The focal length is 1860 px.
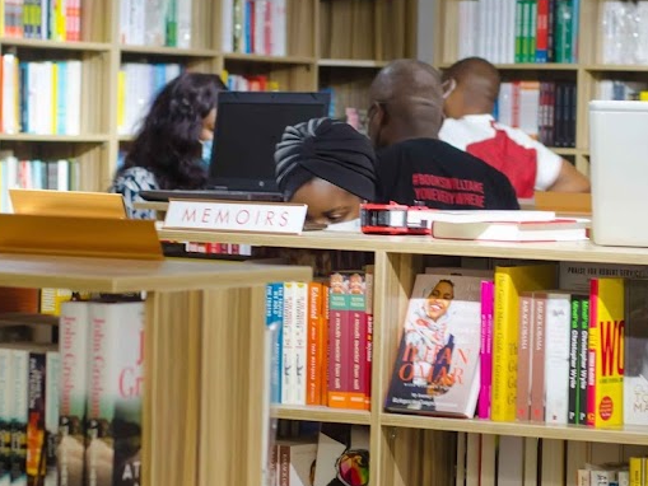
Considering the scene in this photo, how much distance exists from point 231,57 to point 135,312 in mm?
5440

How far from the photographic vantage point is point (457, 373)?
3757mm

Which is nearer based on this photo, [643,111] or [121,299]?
[121,299]

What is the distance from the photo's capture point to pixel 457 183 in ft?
15.1

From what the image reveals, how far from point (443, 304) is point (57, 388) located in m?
1.25

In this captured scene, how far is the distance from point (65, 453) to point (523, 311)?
1.29 metres

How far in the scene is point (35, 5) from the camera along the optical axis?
285 inches

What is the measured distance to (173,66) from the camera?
7.79 meters

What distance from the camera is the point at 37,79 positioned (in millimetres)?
7266

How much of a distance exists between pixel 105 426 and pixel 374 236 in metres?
1.28

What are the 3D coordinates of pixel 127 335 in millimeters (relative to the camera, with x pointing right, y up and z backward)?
(-274, -129, -2642)

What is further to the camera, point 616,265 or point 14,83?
point 14,83

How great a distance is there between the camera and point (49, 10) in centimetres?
730

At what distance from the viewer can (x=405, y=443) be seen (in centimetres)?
387

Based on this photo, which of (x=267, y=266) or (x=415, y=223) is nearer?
(x=267, y=266)

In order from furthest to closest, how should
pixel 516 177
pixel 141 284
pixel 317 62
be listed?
pixel 317 62 → pixel 516 177 → pixel 141 284

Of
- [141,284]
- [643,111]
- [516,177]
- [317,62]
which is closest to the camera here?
[141,284]

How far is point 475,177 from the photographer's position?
184 inches

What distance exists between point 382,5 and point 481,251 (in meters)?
5.07

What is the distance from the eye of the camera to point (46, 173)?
738 centimetres

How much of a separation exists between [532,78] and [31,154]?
7.21ft

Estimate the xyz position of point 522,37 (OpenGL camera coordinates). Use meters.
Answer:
(0.85, 0.88, -7.90)

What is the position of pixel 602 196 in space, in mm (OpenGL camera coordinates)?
(539, 90, -3577)
